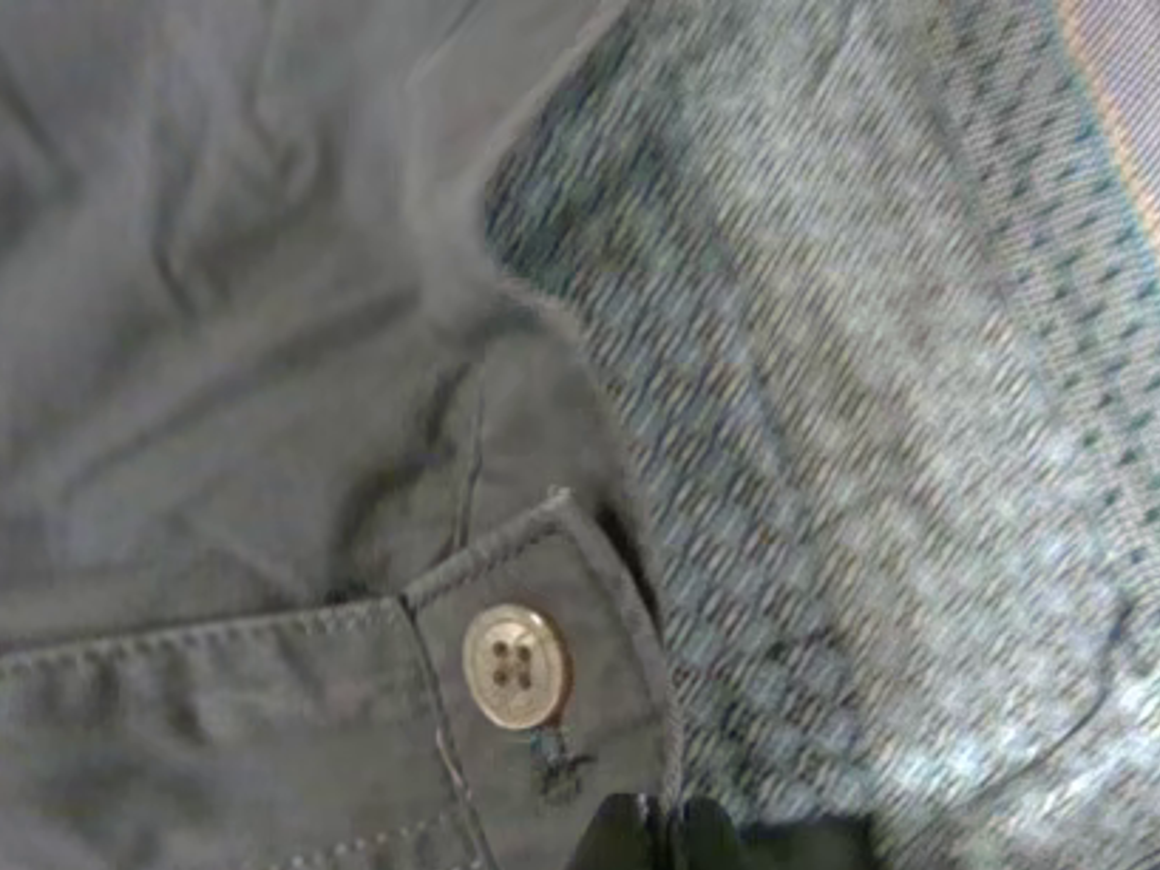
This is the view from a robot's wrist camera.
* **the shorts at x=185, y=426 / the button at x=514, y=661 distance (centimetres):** 6
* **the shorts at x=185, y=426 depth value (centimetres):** 14
